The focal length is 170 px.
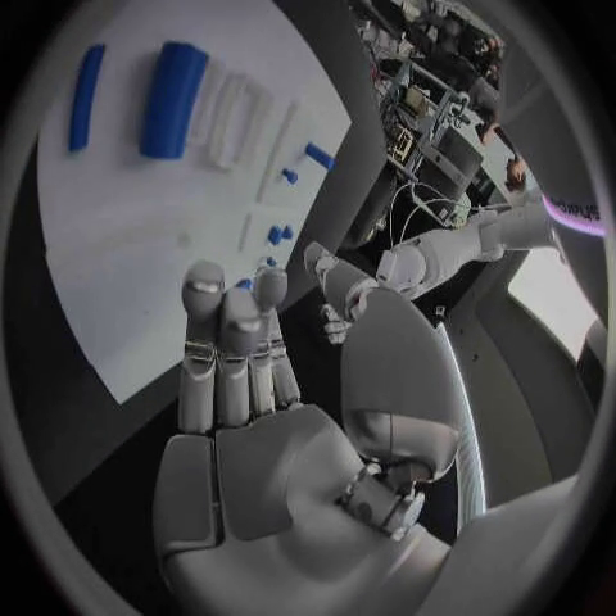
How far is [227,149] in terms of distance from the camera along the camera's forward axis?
12.9cm

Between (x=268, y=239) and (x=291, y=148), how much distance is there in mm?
122

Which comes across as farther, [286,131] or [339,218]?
[339,218]

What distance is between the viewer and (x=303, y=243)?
431 millimetres

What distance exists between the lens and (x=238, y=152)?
0.459 feet

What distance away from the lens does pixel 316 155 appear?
0.665 feet

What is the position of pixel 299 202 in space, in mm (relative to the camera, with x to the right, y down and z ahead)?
(-8, -154, 291)

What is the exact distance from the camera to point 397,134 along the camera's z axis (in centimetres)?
91.9

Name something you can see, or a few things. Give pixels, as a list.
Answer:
- cluttered workbench (430, 122)

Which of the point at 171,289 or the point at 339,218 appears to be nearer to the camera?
the point at 171,289

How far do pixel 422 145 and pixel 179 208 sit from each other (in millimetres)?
1438

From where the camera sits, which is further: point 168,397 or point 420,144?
point 420,144

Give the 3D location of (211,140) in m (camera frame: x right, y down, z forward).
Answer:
(-0.082, -0.118, 0.111)

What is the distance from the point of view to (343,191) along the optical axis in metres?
0.431

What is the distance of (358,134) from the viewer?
0.954ft

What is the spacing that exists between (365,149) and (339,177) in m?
0.114

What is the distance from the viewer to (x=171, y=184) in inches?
4.17

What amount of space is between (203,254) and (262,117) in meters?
0.142
